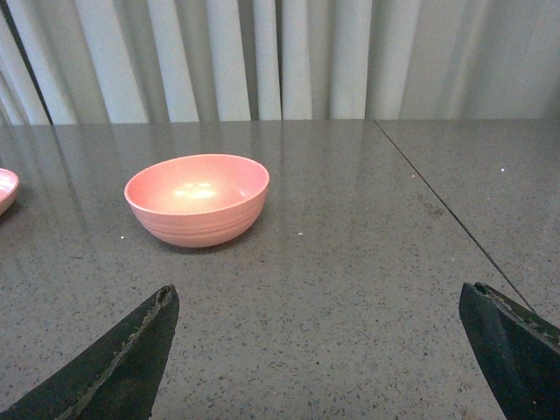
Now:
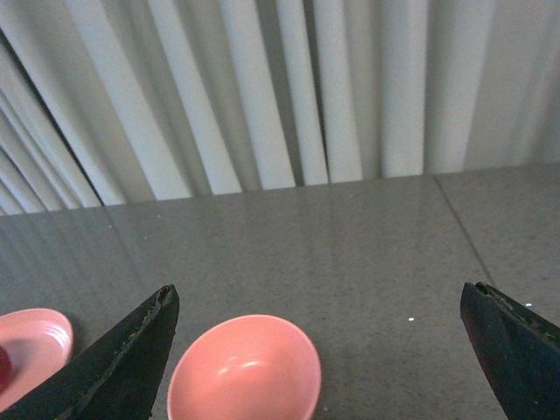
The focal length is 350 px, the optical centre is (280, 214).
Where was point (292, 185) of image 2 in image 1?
[248, 119]
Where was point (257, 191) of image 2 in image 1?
[214, 122]
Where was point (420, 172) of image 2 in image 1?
[362, 117]
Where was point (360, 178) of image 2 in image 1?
[310, 118]
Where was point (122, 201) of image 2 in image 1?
[73, 122]
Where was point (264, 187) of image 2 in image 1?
[221, 119]
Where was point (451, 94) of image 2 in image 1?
[391, 47]
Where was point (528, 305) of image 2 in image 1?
[444, 184]
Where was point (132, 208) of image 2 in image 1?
[82, 129]
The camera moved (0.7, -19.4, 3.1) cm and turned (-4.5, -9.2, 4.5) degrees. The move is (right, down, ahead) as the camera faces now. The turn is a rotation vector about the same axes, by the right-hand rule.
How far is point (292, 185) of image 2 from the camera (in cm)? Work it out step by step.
Match in image 1: (248, 119)
Lens distortion: small
Corrected for the turn = (248, 119) rotated by (4.5, 9.2, -4.5) degrees = (296, 90)
Shift in y = 90 - 185 = -95 px
Pixels from centre = 90 - 214 = -124 px
Depth = (focal length * move down - pixels from centre * move ahead) / shift = (350 * (-19.4) - (-124) * 3.1) / (-95) = (-6790 - (-384.4)) / (-95) = -6405.6 / (-95) = 67.4 cm
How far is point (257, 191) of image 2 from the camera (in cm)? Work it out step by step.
Match in image 1: (214, 122)
Lens distortion: small
Corrected for the turn = (214, 122) rotated by (4.5, 9.2, -4.5) degrees = (262, 97)
Shift in y = 97 - 191 = -94 px
Pixels from centre = 97 - 214 = -117 px
Depth = (focal length * move down - pixels from centre * move ahead) / shift = (350 * (-19.4) - (-117) * 3.1) / (-94) = (-6790 - (-362.7)) / (-94) = -6427.3 / (-94) = 68.4 cm
